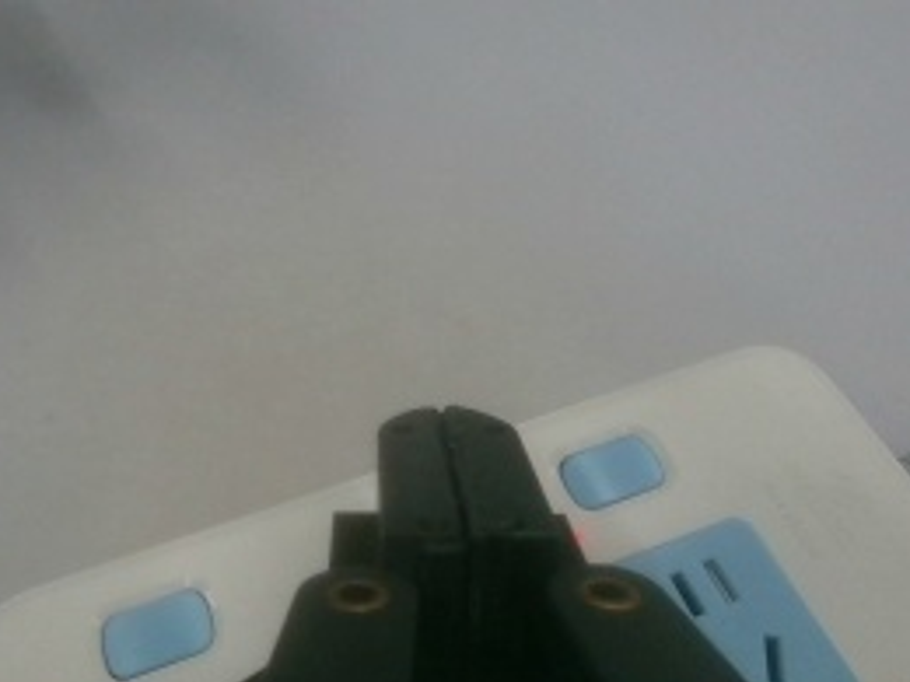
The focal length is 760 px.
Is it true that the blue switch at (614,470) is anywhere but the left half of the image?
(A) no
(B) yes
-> B
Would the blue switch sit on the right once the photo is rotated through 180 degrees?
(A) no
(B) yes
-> A
